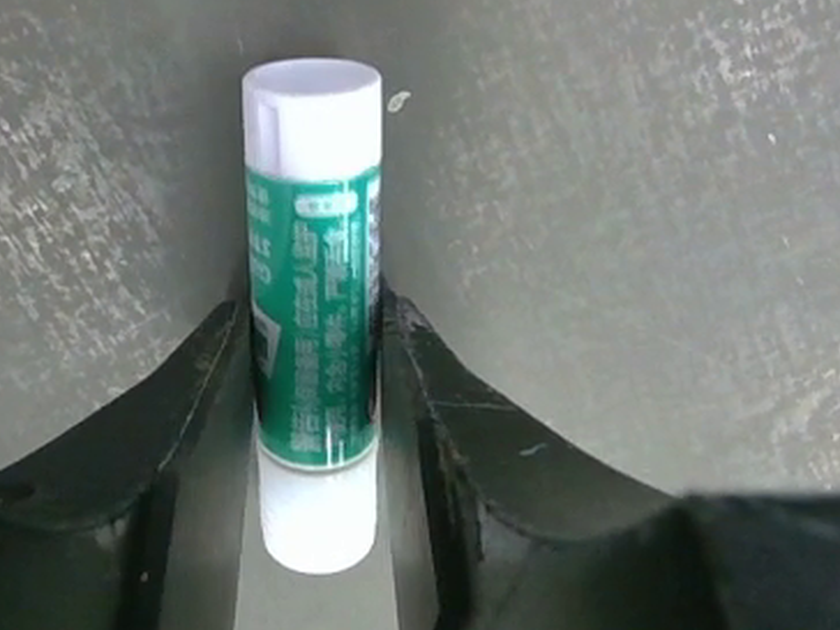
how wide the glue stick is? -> Just about 1.8 cm.
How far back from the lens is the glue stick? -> About 11.5 cm from the camera.
